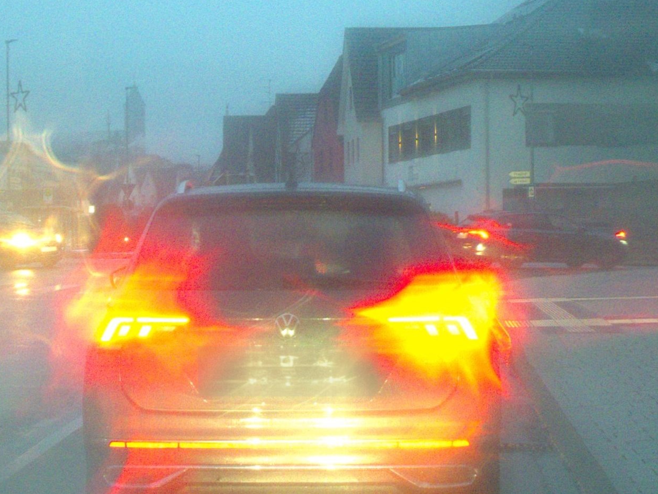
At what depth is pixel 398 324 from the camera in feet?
23.6

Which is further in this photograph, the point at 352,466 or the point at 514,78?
the point at 514,78

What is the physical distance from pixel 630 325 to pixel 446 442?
48.7ft

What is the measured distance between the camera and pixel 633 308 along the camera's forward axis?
2449 cm

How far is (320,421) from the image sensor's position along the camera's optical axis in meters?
7.19

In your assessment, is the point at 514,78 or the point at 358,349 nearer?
the point at 358,349

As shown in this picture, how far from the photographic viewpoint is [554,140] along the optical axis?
240 ft

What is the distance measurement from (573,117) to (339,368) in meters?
67.2

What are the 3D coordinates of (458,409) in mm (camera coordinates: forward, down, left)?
(7199, 639, -511)

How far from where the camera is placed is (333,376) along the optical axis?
283 inches

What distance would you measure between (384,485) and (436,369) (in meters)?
0.50

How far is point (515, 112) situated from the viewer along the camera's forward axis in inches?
2870

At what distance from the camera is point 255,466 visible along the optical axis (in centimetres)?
711

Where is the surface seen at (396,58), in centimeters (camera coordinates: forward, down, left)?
(729, -75, -27)

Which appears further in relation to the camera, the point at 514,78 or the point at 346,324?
the point at 514,78

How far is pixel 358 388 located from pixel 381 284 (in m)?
0.42

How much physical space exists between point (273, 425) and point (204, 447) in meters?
0.29

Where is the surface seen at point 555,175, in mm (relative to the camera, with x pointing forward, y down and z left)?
(73265, -2867, -9097)

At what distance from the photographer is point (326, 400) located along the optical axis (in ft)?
23.7

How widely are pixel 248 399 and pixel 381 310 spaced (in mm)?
637

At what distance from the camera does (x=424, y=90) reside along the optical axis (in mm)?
7137
